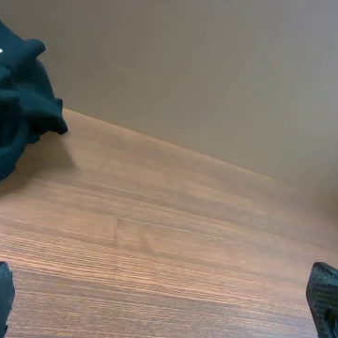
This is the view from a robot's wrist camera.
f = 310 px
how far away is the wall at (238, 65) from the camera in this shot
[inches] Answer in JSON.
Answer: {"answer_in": 22.6}
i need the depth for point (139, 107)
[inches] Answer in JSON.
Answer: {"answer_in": 23.6}
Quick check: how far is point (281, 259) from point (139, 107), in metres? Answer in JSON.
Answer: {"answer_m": 0.373}
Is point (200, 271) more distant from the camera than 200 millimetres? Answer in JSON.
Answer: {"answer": true}
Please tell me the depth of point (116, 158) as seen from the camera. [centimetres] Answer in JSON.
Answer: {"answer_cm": 50.8}
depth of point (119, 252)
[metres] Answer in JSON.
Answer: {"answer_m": 0.340}
